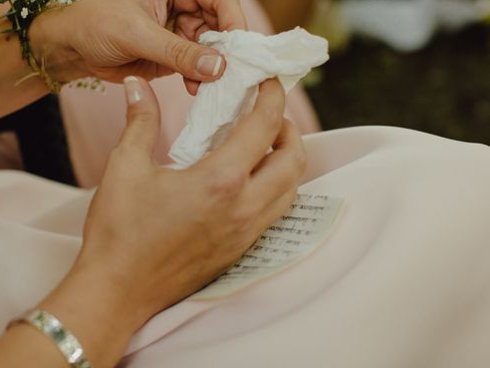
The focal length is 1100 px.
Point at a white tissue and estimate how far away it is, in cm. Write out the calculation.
Location: (243, 84)
Edge pixels: (169, 154), (303, 30)
Apparent size = √((303 − 169)² + (154 − 30)²) = 183 px
True size ≈ 9.3 cm
Distance = focal length × true size ÷ apparent size = 1100 × 9.3 ÷ 183 = 55.9 cm
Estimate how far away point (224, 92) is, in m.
0.570
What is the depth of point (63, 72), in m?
0.671
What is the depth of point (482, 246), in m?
0.539
